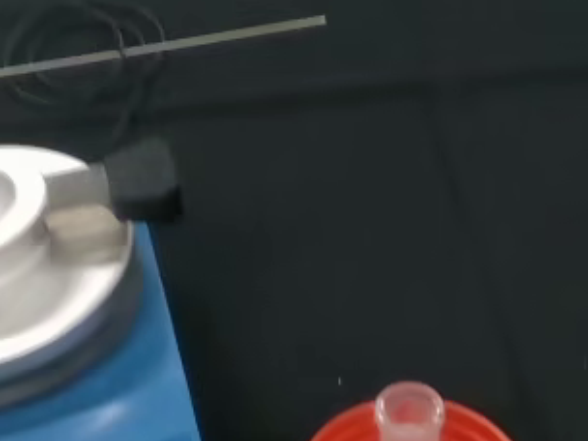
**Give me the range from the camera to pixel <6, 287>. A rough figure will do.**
494 millimetres

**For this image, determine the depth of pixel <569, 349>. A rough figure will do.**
585 millimetres

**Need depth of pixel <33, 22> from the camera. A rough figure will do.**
818 millimetres

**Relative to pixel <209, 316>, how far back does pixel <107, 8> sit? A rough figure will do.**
219 millimetres

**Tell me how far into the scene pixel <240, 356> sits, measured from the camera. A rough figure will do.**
588 millimetres

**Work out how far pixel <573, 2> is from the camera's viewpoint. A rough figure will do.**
812 millimetres

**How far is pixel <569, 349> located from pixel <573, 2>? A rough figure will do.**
317 millimetres

